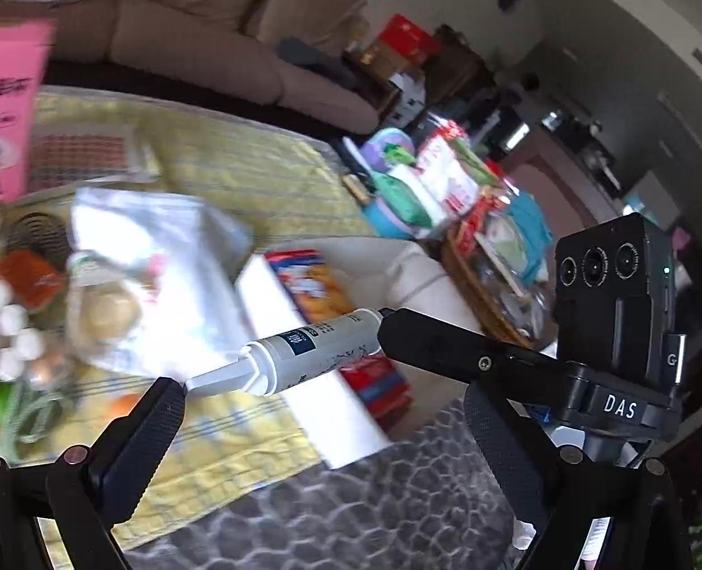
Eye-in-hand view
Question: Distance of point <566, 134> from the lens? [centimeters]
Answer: 183

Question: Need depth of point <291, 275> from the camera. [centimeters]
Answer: 29

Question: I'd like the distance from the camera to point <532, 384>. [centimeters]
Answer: 10

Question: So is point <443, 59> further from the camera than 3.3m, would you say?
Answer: no

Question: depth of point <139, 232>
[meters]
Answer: 0.23

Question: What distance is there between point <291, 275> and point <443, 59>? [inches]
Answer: 104

